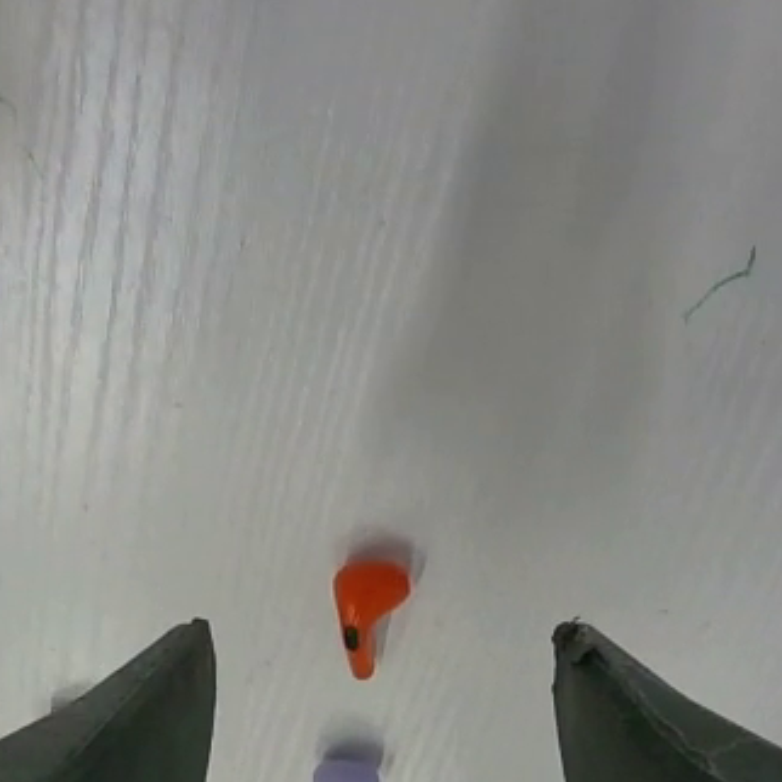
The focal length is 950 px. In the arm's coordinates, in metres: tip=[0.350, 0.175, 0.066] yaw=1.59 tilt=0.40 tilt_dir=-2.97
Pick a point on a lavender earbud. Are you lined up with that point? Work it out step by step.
Lavender earbud: pixel (343, 780)
Going straight down, the gripper lands at: (402, 490)
Gap right in the picture: about -0.013 m
Gap up in the picture: about -0.077 m
Picture right, in the arm's axes = (cos(yaw), sin(yaw)) = (cos(1.59), sin(1.59)) = (-0.019, 1.000)
Picture up, in the arm's axes = (-sin(yaw), cos(yaw)) = (-1.000, -0.019)
Move = gap right * picture right + gap up * picture up = -0.013 * (-0.019, 1.000) + (-0.077) * (-1.000, -0.019) = (0.077, -0.012) m
Target = tip + move = (0.350, 0.175) + (0.077, -0.012) = (0.427, 0.163) m
Distance to move = sqrt(0.077^2 + (-0.012)^2) = 0.078 m
Lined up (within 0.02 m)? 0.078 >= 0.02, so no
